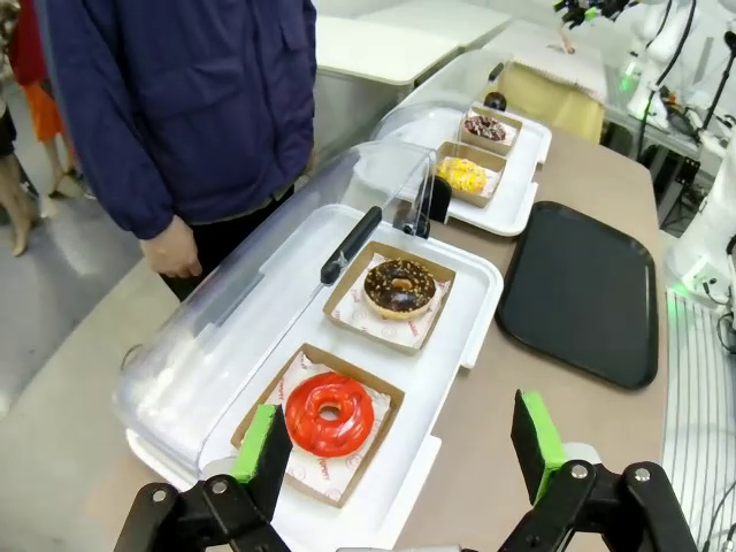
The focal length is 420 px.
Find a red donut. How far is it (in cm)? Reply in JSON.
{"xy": [326, 437], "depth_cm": 38.8}
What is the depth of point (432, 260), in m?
0.600
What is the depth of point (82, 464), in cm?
106.8
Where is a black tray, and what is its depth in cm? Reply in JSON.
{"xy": [579, 299], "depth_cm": 58.2}
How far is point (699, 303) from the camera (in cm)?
77.7
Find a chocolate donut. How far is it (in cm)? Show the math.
Location: (399, 288)
Opposite edges: (363, 289), (435, 289)
Size in pixels = 435 - 363 = 72 px
Real size ~ 9.1 cm
Depth = focal length * real size / size in pixels = 420 * 9.1 / 72 = 53.1 cm
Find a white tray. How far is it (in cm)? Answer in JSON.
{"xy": [372, 518], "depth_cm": 36.6}
